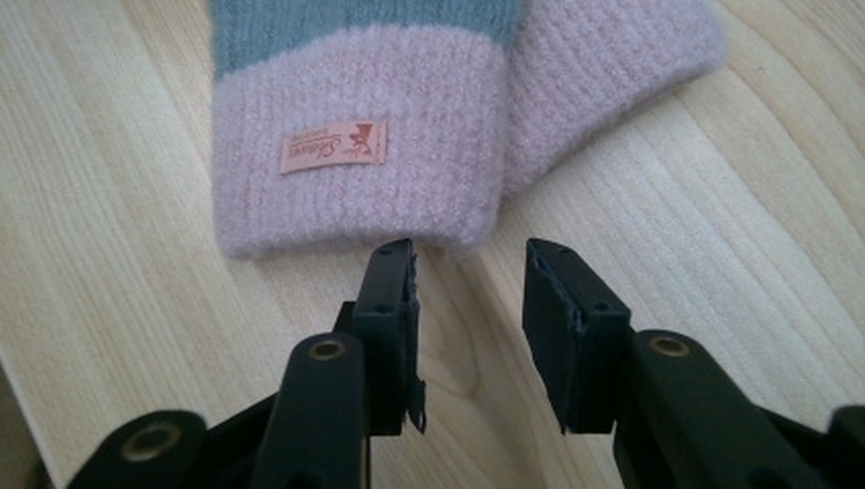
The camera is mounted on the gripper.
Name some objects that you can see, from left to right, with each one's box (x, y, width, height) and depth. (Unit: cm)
- pink and blue knitted glove: [210, 0, 310, 259]; 11.4 cm
- pink and blue knitted glove: [502, 0, 222, 202]; 12.7 cm

